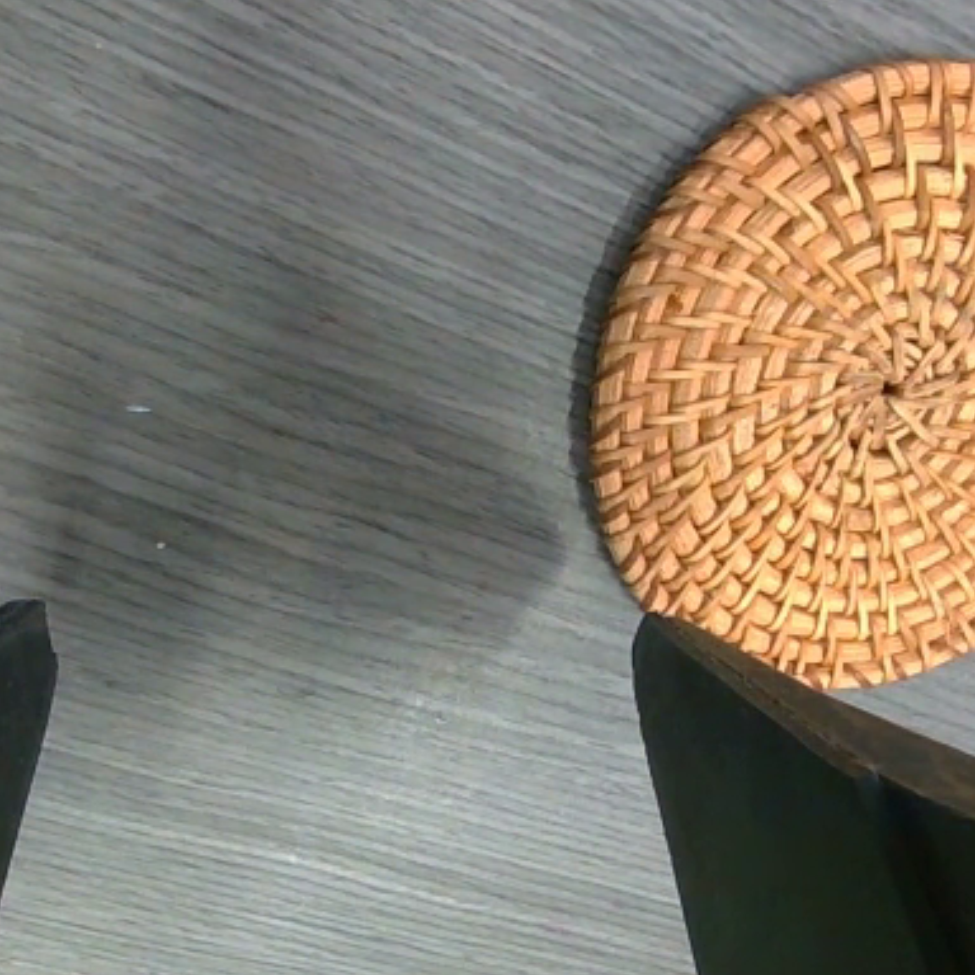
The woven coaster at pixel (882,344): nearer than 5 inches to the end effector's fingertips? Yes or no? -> Yes.
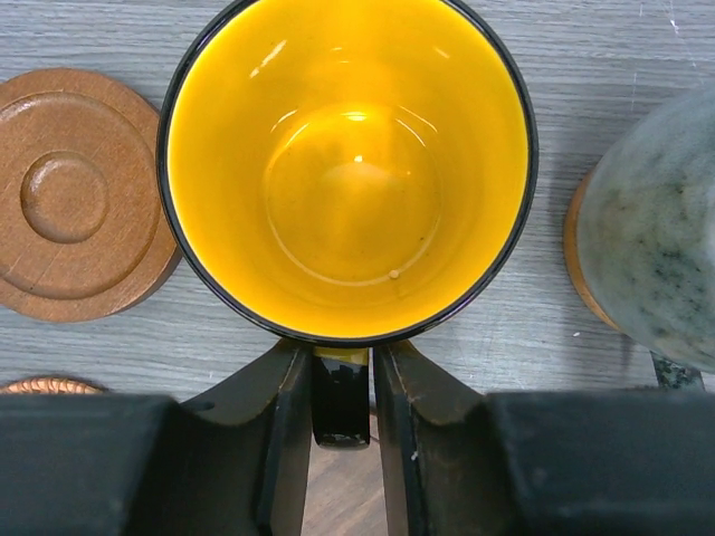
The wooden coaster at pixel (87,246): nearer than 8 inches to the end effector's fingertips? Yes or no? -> Yes.
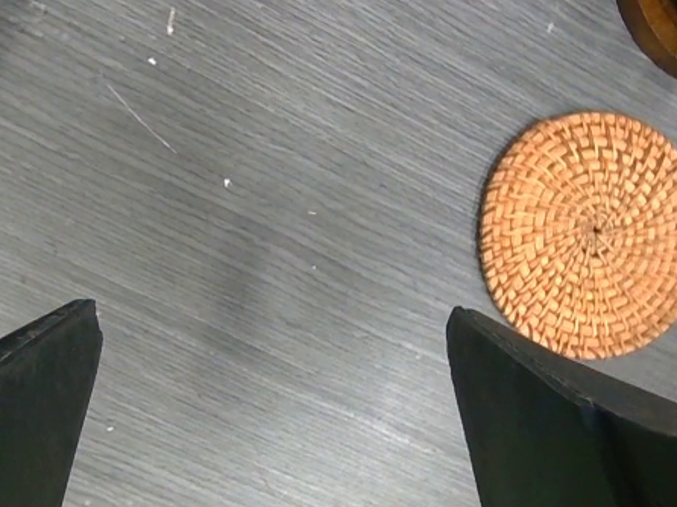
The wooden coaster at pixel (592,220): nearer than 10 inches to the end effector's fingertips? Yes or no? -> Yes.
